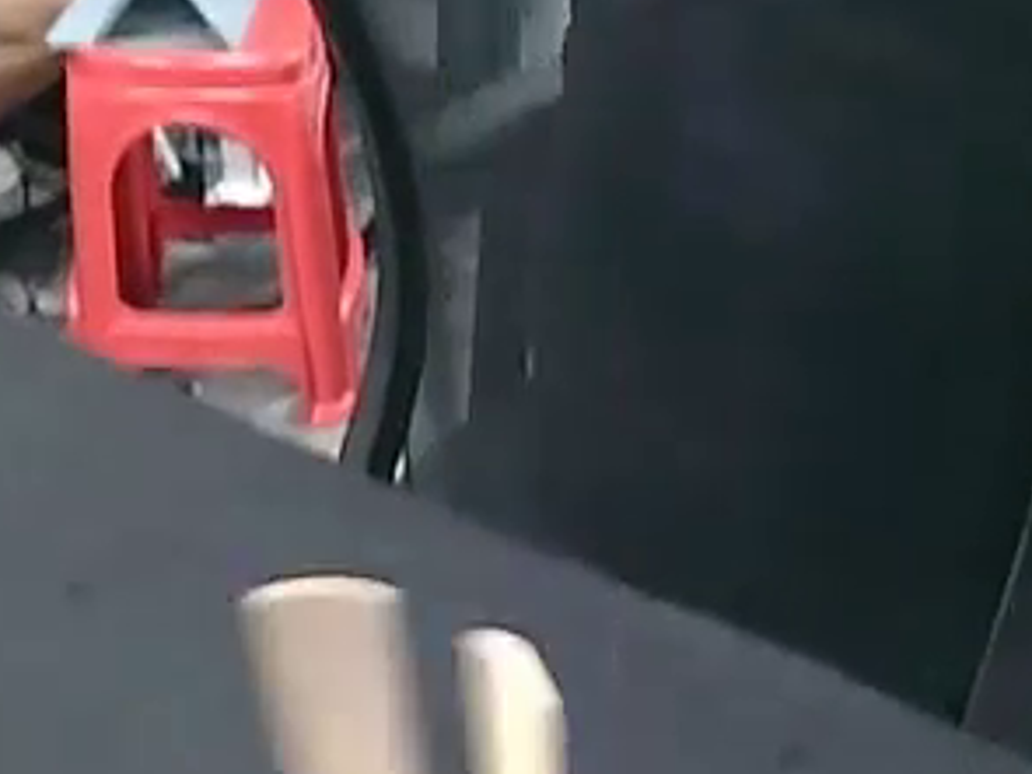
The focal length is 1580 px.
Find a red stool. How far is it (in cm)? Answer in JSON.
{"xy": [257, 92], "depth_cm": 144.4}
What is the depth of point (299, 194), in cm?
148.9
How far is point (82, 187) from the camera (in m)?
1.513
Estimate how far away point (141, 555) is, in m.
0.454
